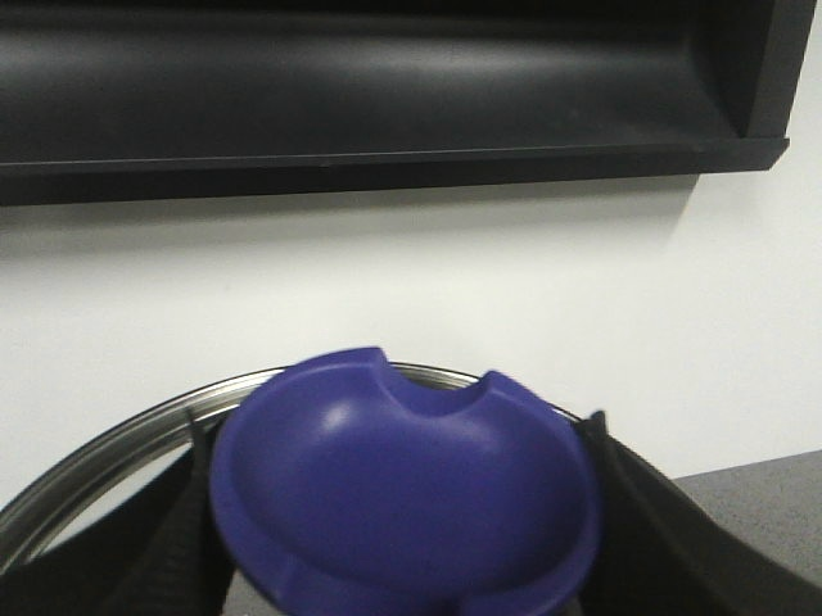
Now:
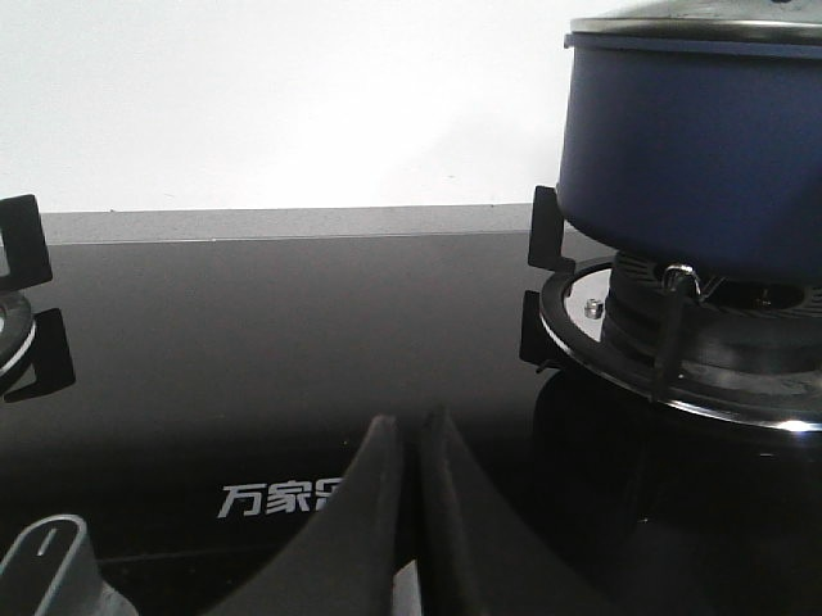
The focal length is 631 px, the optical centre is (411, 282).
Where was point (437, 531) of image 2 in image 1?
on the gripper
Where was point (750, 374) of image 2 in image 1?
out of view
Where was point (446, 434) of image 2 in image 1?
on the gripper
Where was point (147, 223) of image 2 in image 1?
out of view
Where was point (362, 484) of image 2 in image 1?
on the gripper
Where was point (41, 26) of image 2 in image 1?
out of view
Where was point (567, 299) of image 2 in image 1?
out of view
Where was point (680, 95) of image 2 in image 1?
out of view
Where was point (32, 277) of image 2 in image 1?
out of view
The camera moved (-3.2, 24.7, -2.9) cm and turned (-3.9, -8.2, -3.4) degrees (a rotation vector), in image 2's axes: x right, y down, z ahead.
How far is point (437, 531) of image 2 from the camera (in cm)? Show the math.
Same point in image 1: it moves with the camera, so can't triangulate
Estimated depth ~ 7.6 cm
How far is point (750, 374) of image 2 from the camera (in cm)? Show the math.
Same point in image 1: out of view, so can't triangulate
Estimated depth ~ 26.8 cm
